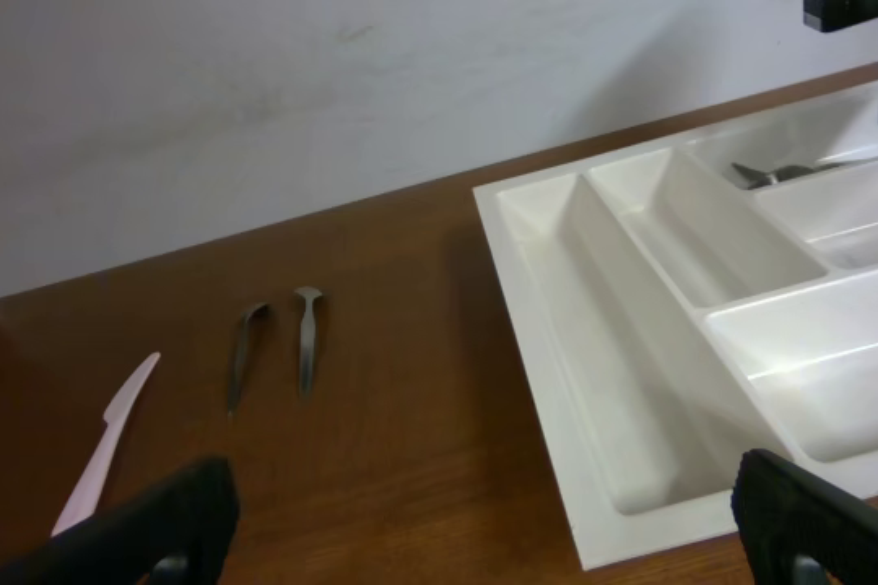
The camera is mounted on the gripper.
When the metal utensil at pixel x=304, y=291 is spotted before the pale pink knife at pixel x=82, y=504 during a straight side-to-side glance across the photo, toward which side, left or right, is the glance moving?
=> left
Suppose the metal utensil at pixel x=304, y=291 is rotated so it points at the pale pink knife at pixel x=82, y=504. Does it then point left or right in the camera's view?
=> left
